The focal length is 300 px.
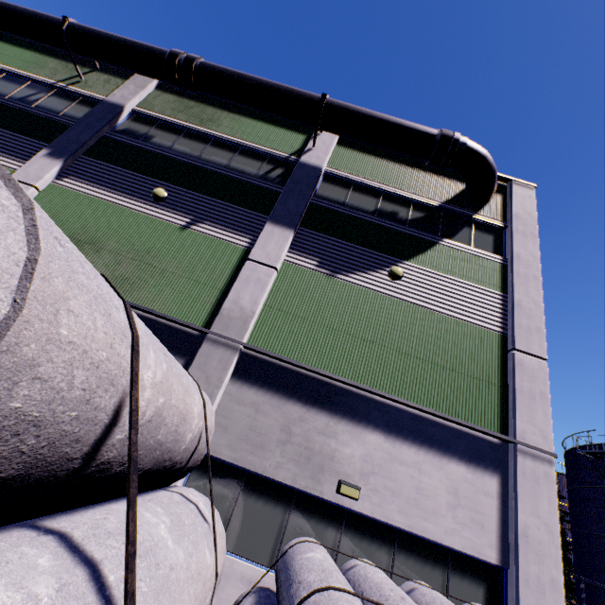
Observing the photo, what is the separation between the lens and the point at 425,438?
732cm

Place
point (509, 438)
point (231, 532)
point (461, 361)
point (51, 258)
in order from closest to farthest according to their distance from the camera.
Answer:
1. point (51, 258)
2. point (231, 532)
3. point (509, 438)
4. point (461, 361)

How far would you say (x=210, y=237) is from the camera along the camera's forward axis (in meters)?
9.42

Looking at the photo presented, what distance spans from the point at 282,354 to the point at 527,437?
6.35 meters

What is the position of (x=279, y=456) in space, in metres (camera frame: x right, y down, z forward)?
(-0.52, 3.46, 6.81)

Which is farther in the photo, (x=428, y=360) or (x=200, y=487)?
(x=428, y=360)

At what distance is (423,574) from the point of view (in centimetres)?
620

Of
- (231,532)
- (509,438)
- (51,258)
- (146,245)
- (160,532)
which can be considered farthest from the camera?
(146,245)

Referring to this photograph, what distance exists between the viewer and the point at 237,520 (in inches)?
248

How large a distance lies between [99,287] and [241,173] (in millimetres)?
9895

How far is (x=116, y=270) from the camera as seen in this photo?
28.1 ft

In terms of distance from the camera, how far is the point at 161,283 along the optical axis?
8523mm

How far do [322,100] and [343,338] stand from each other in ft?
27.2

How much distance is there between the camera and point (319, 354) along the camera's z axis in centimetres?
802

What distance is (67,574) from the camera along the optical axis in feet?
5.61

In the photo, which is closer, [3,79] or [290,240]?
[290,240]

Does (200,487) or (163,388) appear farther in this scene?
(200,487)

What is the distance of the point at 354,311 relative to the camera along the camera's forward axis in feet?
28.7

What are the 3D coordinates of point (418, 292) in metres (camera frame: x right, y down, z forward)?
(3.55, -0.30, 9.27)

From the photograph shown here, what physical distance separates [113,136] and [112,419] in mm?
12560

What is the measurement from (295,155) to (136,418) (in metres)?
11.5

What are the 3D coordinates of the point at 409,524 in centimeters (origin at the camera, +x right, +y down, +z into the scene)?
(229, 474, 647)

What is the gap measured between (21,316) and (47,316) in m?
0.16
